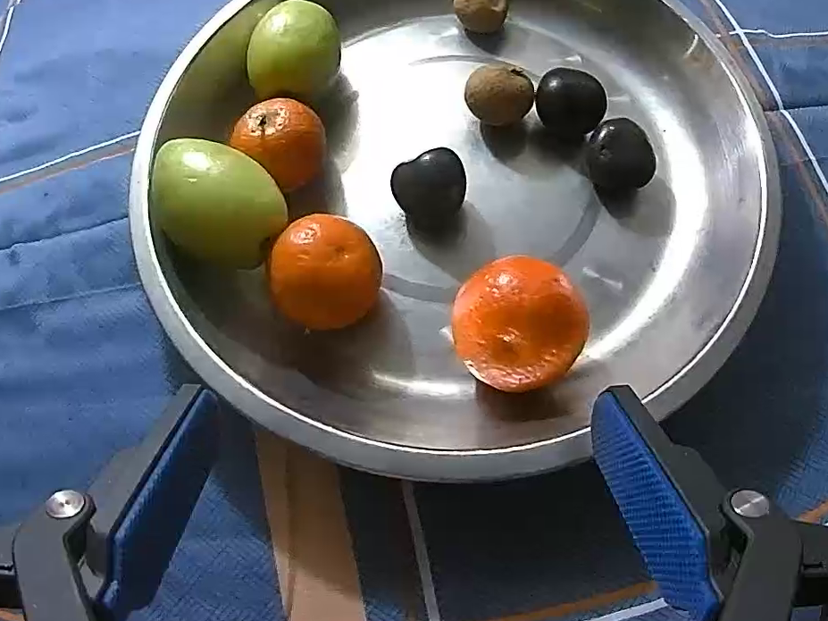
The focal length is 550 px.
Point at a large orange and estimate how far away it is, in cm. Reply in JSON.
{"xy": [521, 319], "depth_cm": 14.3}
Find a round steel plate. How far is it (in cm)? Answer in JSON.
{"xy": [670, 266], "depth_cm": 17.7}
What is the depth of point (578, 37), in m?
0.23
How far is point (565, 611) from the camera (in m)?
0.13
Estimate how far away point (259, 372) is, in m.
0.15
